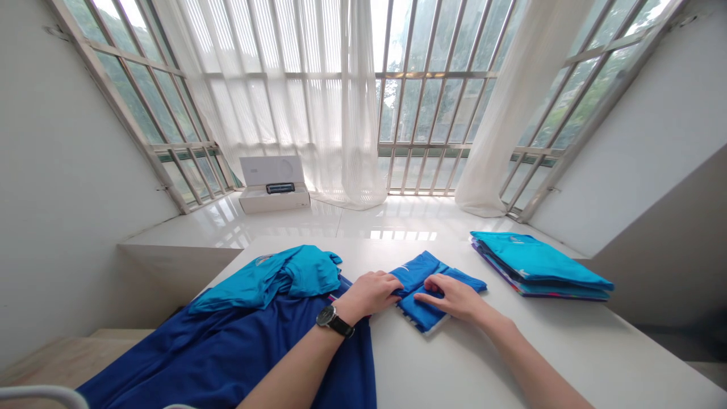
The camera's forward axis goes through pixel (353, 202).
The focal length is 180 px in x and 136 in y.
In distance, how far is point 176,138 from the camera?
98.8cm

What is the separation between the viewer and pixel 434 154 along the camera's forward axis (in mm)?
1089

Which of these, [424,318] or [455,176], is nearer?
[424,318]

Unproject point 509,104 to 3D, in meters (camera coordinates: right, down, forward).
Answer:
(0.701, -0.587, 0.790)

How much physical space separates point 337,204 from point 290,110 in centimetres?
71.4

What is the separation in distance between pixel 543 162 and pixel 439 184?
49.6 centimetres

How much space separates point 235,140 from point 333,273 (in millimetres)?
1185

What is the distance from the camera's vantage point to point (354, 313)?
1.000ft

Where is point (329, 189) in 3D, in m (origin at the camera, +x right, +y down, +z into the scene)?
(-0.159, -0.121, 1.151)

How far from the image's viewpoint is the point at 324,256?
476 mm

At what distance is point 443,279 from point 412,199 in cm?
93.7

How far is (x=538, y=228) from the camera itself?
0.804 metres

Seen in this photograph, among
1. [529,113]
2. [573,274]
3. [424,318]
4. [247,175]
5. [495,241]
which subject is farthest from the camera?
[247,175]

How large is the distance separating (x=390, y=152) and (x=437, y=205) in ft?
1.950

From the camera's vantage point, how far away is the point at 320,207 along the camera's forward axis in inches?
54.06

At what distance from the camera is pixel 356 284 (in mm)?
361

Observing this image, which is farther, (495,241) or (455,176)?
(455,176)

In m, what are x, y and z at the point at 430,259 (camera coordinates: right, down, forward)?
(0.218, 0.210, 0.502)

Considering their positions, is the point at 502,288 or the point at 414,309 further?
the point at 502,288

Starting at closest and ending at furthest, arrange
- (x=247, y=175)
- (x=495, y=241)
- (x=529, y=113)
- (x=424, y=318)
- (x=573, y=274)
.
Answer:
(x=424, y=318)
(x=573, y=274)
(x=495, y=241)
(x=529, y=113)
(x=247, y=175)

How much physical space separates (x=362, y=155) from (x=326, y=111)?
0.339 m

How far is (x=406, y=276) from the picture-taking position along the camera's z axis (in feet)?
1.455

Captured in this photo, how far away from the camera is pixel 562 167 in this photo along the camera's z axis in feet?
2.326
